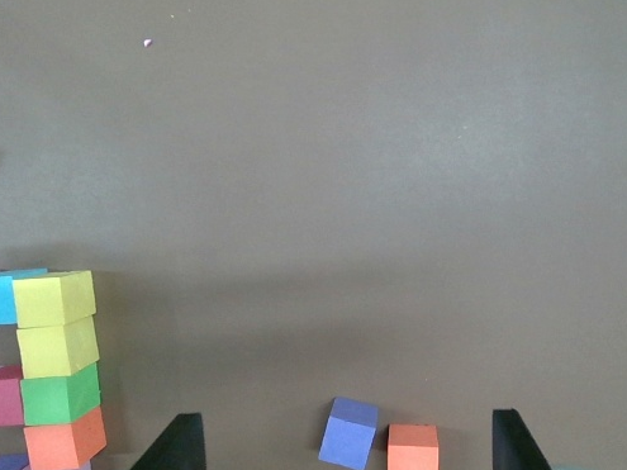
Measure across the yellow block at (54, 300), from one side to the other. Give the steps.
Real span ≈ 6.3 cm
Edge pixels: (51, 272), (57, 324)
Apparent span = √((57 - 51)² + (324 - 272)²) = 52 px
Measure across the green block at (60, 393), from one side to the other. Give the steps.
Real span ≈ 5.8 cm
Edge pixels: (57, 377), (67, 422)
Apparent span = √((67 - 57)² + (422 - 377)²) = 46 px
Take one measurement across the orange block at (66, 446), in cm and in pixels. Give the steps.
Real span ≈ 5.6 cm
Edge pixels: (61, 425), (73, 468)
Apparent span = √((73 - 61)² + (468 - 425)²) = 45 px
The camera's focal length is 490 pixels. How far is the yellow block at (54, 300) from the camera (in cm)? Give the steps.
Distance = focal length × real span / apparent span = 490 × 6.3 / 52 = 59.4 cm
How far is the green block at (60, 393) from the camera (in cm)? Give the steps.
Distance = focal length × real span / apparent span = 490 × 5.8 / 46 = 61.8 cm
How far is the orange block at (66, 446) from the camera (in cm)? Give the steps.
Distance = focal length × real span / apparent span = 490 × 5.6 / 45 = 61.0 cm
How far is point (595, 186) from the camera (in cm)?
61.5
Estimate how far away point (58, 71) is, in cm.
62.4
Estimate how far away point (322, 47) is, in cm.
61.1
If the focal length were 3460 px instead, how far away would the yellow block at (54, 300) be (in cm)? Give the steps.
Distance = focal length × real span / apparent span = 3460 × 6.3 / 52 = 419.2 cm
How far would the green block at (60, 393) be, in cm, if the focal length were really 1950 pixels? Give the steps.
Distance = focal length × real span / apparent span = 1950 × 5.8 / 46 = 245.9 cm
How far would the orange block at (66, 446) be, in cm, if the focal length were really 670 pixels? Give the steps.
Distance = focal length × real span / apparent span = 670 × 5.6 / 45 = 83.4 cm
